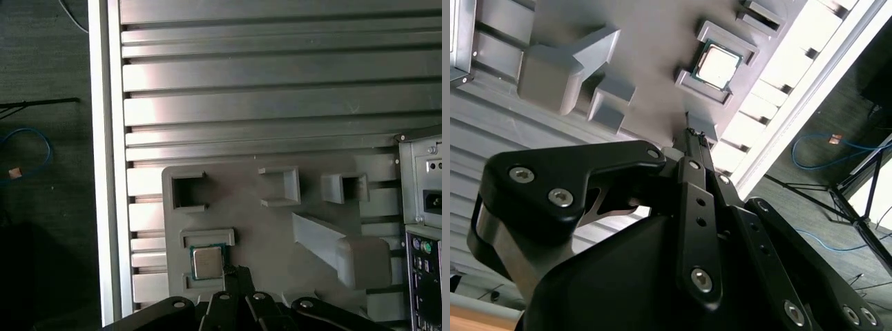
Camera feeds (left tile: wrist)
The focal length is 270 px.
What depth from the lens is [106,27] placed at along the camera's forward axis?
0.316 metres

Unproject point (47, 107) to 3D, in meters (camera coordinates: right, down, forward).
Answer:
(-0.756, -0.268, 1.174)

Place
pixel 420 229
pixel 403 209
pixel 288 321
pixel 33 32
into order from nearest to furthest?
pixel 288 321 → pixel 420 229 → pixel 403 209 → pixel 33 32

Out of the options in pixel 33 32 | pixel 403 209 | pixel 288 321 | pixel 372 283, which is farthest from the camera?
pixel 33 32

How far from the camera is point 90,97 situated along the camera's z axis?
117.0cm

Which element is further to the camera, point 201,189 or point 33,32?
point 33,32

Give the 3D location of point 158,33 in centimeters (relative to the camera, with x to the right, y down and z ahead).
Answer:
(-7.4, -15.8, 31.5)

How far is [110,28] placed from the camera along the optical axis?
31.5cm

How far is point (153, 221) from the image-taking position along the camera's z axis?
0.308 meters

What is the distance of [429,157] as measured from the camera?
28.1cm

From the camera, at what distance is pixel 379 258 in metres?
0.163

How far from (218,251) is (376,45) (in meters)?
0.300

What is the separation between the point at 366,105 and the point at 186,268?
0.276 meters

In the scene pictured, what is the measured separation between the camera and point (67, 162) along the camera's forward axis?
116.2 centimetres

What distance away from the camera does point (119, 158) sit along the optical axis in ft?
1.014

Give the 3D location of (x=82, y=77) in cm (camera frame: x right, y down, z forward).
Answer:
(-60.2, -39.9, 117.4)

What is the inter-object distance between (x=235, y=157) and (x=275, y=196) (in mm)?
62

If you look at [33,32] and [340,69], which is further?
[33,32]

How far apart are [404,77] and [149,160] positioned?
0.314m

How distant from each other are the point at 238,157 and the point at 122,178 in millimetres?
133

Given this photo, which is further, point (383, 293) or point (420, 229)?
point (383, 293)

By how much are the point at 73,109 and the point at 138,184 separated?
1056 mm

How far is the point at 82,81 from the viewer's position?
1.173 meters
